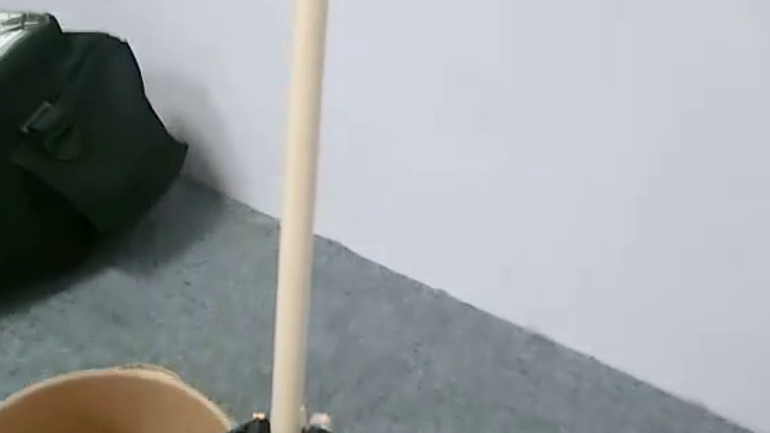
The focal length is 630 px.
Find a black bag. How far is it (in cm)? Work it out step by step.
Pixel: (13, 159)
Opposite edges: (28, 14), (28, 283)
Apparent size = 283 - 14 = 269 px
True size ≈ 23.8 cm
Depth = focal length · true size / apparent size = 630 · 23.8 / 269 = 55.7 cm
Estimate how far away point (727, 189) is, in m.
0.42
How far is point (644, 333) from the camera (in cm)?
49.6
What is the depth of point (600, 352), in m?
0.52
